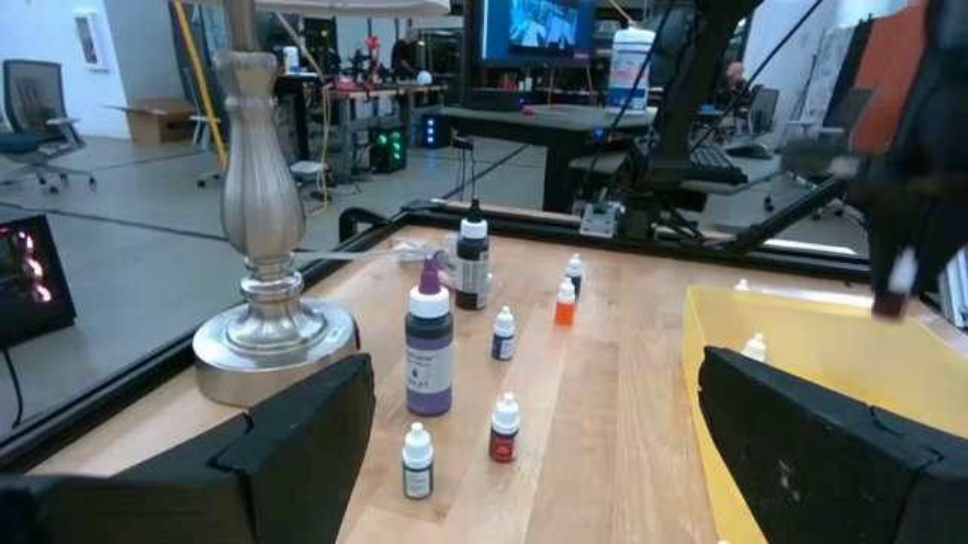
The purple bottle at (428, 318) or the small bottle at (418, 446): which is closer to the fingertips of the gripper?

small bottle

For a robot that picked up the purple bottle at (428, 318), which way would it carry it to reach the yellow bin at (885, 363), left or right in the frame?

right

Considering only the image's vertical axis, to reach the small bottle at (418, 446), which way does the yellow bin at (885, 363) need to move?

down

